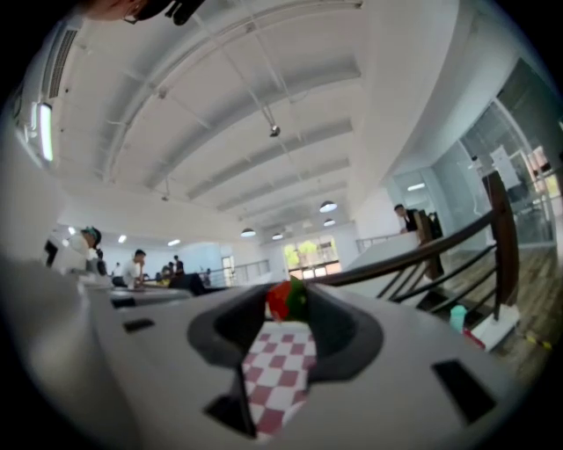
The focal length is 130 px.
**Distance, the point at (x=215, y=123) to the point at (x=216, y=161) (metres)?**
1.21

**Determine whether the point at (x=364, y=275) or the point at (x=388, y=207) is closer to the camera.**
point at (x=364, y=275)

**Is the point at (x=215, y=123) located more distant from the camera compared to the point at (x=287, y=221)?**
no

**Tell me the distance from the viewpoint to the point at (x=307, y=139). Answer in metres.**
3.05

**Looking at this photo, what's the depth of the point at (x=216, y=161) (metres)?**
3.19

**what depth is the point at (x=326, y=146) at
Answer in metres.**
3.36

